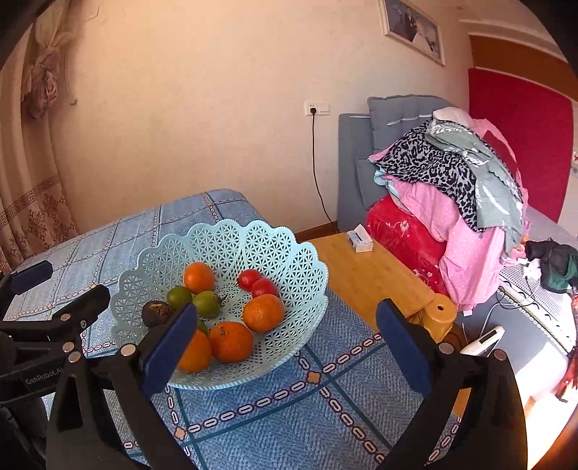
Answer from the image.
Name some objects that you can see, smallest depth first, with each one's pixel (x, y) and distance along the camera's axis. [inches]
orange fruit: [196, 357]; 5.6 in
orange fruit: [231, 341]; 6.3 in
dark brown fruit: [154, 313]; 7.0 in
orange fruit: [263, 313]; 7.3 in
green lime: [207, 303]; 8.1 in
green lime: [178, 296]; 8.4 in
red tomato: [263, 286]; 8.9 in
orange fruit: [198, 277]; 9.1 in
red tomato: [245, 280]; 9.5 in
light blue plastic basket: [229, 248]; 11.3 in
yellow plastic stool: [438, 317]; 31.1 in
small wooden table: [362, 280]; 34.7 in
blue-gray pillow: [391, 117]; 45.6 in
blue-gray pillow: [371, 192]; 51.7 in

